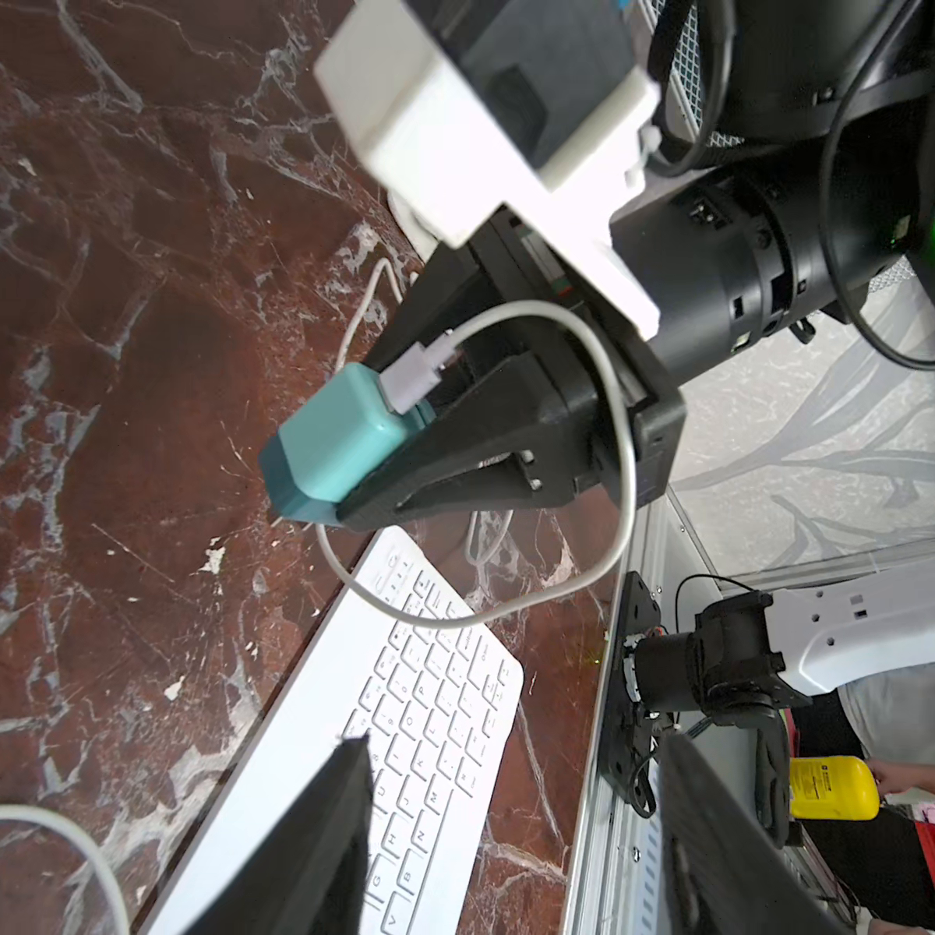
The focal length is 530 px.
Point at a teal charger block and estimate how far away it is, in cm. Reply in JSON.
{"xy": [340, 436], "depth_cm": 14.8}
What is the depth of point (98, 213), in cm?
22.9
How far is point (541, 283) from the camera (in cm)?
15.1
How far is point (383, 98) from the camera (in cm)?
8.2
